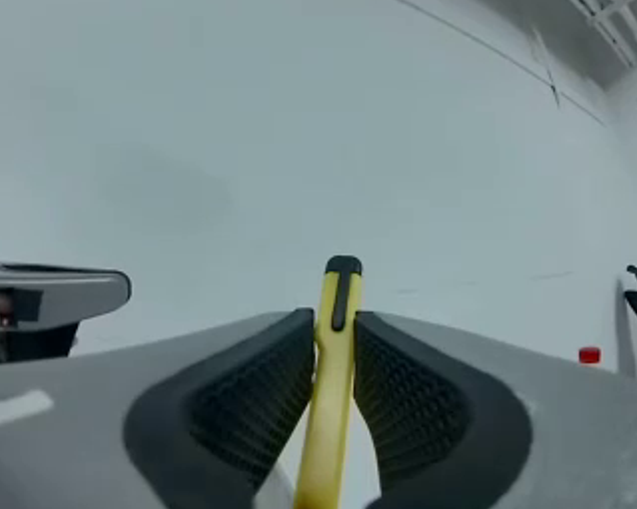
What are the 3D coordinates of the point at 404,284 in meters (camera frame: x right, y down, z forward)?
(0.222, 0.083, 0.788)

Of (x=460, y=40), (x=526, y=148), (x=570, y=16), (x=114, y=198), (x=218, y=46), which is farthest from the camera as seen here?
(x=570, y=16)

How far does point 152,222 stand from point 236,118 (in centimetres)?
30.0

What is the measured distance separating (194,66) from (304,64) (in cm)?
29.8

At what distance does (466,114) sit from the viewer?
946 mm

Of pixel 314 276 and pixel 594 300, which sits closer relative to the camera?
pixel 314 276

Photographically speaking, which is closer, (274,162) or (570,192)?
(274,162)

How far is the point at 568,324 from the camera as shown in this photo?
43.09 inches

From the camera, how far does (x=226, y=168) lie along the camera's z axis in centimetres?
63.3

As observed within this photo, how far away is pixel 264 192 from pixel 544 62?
6.178 ft

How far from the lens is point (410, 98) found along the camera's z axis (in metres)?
0.849

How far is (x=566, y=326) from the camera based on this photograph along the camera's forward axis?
1.087m

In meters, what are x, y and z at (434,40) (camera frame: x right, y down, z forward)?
(0.456, -0.809, 0.920)

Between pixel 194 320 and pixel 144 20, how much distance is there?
0.723 m

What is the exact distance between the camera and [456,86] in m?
0.942

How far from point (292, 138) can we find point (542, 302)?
42.97 inches

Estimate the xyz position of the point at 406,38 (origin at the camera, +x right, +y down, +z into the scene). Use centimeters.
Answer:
(31.7, -75.7, 86.4)

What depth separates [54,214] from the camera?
0.499 m

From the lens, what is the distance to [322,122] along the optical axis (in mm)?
726

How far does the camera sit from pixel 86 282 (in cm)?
17.2

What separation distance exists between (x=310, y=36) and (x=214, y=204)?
22.34 inches

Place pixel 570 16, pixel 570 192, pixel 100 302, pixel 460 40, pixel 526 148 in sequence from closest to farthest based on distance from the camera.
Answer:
pixel 100 302, pixel 460 40, pixel 526 148, pixel 570 192, pixel 570 16
